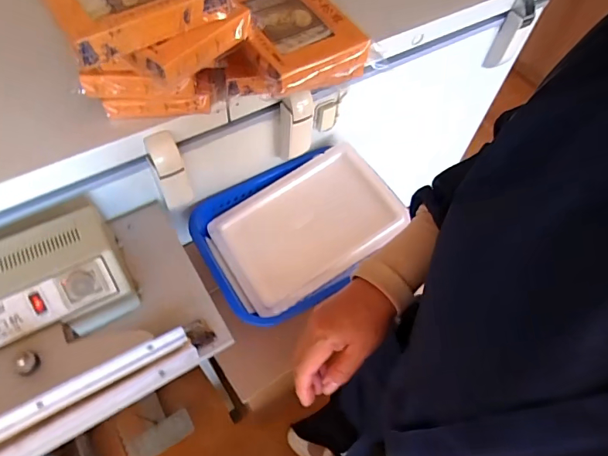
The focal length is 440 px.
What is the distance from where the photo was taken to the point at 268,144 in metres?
0.89

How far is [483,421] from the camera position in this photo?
0.789 feet

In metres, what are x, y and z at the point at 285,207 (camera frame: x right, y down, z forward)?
(-0.038, -0.041, 0.883)

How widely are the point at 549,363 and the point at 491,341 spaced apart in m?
0.04

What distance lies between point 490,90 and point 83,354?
1157 millimetres

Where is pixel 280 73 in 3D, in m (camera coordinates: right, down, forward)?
(-0.033, -0.213, 0.612)

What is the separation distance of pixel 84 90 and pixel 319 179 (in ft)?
1.49

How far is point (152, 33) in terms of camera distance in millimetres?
550

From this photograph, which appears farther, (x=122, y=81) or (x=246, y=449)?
(x=246, y=449)

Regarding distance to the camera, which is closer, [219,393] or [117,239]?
[117,239]

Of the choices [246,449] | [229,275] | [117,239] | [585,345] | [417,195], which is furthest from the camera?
[246,449]

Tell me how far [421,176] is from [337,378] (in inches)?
41.02

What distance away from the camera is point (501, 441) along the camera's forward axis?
232 millimetres

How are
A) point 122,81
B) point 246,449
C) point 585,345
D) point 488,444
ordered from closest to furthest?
1. point 585,345
2. point 488,444
3. point 122,81
4. point 246,449

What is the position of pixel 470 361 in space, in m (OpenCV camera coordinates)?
(0.100, 0.080, 0.267)

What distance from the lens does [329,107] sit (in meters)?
0.88

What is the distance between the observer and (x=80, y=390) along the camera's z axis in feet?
1.87

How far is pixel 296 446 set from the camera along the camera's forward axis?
45.20 inches

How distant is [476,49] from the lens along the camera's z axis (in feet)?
3.38

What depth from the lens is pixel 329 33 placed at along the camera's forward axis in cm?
65.9

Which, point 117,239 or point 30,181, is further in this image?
point 117,239

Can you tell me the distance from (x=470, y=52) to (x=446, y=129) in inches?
10.09

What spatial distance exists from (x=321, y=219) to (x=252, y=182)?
0.553 ft
